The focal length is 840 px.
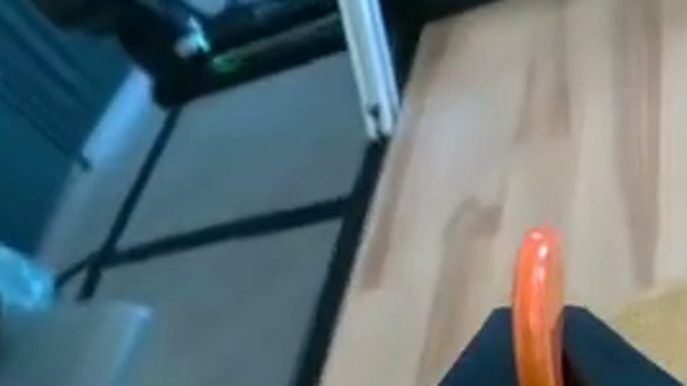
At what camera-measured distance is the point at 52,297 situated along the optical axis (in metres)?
2.466

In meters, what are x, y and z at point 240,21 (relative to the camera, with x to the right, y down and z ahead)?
(-0.086, -0.150, 0.763)

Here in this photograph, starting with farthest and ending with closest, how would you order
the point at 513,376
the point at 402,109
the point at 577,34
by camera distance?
the point at 402,109 > the point at 577,34 > the point at 513,376

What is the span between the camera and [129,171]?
2.704 m

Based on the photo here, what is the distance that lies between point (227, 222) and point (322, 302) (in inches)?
67.16

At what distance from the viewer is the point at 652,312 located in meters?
0.360

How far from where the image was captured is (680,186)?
400 mm

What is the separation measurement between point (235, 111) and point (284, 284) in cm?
81.8

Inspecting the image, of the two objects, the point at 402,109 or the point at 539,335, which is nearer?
the point at 539,335

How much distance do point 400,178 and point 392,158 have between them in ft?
0.079

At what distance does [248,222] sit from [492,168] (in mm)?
1674

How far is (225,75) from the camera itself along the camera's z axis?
0.757 m

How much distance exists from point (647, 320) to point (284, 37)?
449mm

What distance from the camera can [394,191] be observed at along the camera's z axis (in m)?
0.531

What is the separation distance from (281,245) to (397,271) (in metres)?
1.528

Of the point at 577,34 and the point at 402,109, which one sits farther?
the point at 402,109

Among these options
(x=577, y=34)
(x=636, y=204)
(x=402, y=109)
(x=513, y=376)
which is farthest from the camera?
(x=402, y=109)

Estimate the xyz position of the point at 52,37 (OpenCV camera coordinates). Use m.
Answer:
(-0.926, -0.506, 2.916)

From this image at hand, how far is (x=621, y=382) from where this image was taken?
0.079 meters

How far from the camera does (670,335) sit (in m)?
0.348

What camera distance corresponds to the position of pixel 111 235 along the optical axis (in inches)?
98.77

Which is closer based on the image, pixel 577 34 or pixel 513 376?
pixel 513 376

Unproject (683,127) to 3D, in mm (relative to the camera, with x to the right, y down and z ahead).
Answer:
(180, -35, 423)
